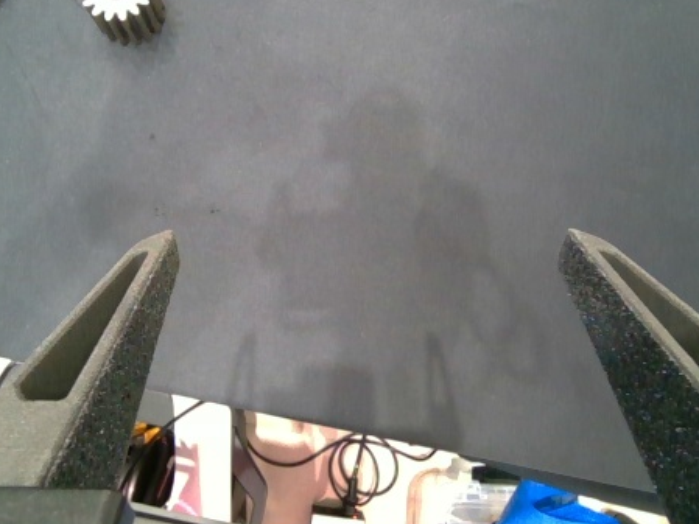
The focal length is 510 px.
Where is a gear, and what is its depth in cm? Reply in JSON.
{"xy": [123, 14], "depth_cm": 28.6}
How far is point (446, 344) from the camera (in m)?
0.283
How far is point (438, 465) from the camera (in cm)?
99.5
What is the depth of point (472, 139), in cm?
30.1
